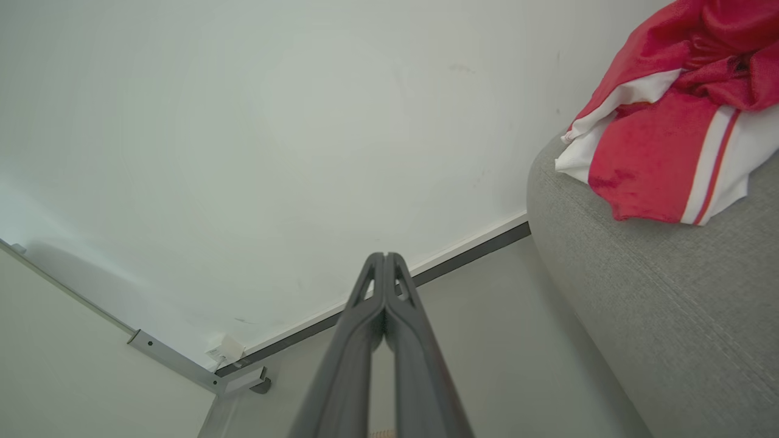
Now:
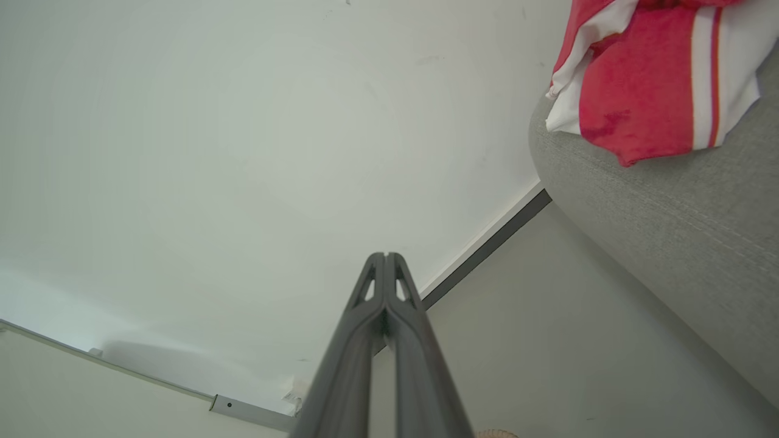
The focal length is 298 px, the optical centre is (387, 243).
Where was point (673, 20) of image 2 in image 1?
[698, 108]
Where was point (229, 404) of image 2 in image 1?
[149, 342]
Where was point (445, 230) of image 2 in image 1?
[422, 234]
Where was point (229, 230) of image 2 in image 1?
[208, 166]
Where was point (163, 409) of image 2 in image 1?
[77, 329]
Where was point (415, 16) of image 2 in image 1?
[463, 22]
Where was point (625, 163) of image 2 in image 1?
[619, 216]
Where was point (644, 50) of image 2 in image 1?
[666, 124]
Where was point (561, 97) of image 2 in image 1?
[576, 143]
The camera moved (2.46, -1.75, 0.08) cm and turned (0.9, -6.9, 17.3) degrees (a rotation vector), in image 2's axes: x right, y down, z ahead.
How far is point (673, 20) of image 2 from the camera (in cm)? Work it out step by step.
In image 1: (698, 108)
Lens distortion: too large to triangulate
Estimated depth ≈ 17.2 cm
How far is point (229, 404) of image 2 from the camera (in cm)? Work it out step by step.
In image 1: (149, 342)
Lens distortion: small
Without the rotation = (149, 342) rotated by (-0.9, 6.9, -17.3) degrees = (238, 396)
Shift in x = 238 − 229 = 9 px, too small to triangulate
Estimated depth ≈ 85.4 cm
